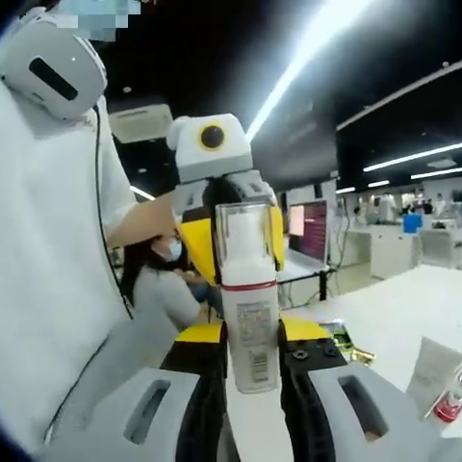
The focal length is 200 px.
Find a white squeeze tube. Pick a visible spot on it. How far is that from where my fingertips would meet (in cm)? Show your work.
Where the fingertips would meet: at (270, 315), depth ~ 12.8 cm
White squeeze tube: at (247, 267), depth ~ 9.8 cm
Ahead = object depth - fingertip depth = 9.8 - 12.8 = -3.0 cm
Right of the fingertips ~ -1.4 cm
Down from the fingertips ~ -3.8 cm
Total distance = sqrt(ahead**2 + right**2 + down**2) = sqrt((-3.0)**2 + (-1.4)**2 + (-3.8)**2) = 5.0 cm
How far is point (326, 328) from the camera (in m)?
0.51
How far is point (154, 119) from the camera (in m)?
2.21
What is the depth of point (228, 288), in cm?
9.6
